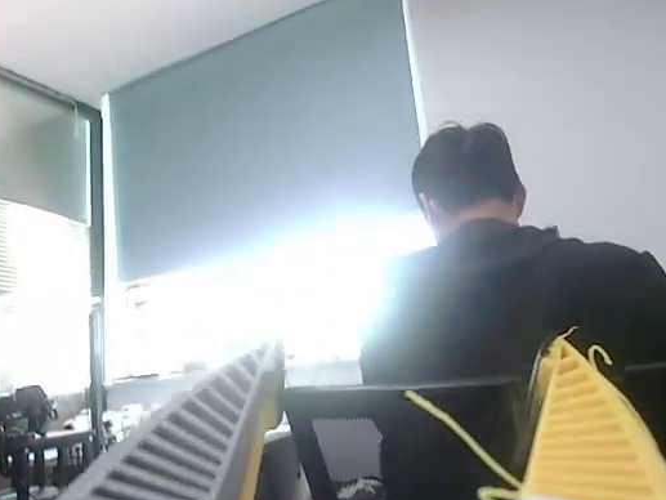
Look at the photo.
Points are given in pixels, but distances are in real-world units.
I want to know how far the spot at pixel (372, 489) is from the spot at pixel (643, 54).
approximately 146 cm
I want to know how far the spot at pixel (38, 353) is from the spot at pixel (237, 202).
approximately 100 cm
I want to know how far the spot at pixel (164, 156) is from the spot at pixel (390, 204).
approximately 107 cm
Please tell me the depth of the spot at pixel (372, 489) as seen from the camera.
approximately 73 cm
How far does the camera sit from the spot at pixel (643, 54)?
approximately 162 cm
